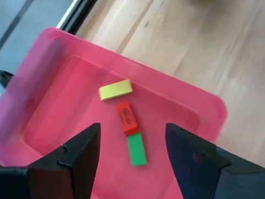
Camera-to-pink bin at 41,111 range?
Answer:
28.7 centimeters
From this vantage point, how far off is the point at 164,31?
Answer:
28.2 centimeters
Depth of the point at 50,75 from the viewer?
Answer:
28.6 centimeters
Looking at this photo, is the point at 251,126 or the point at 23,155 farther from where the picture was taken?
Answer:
The point at 23,155
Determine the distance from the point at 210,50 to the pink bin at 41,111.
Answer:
27.8 centimeters
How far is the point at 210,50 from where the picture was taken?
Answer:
26.4 centimeters
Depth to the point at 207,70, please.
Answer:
25.7 centimeters
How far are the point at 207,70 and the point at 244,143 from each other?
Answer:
10.5 centimeters
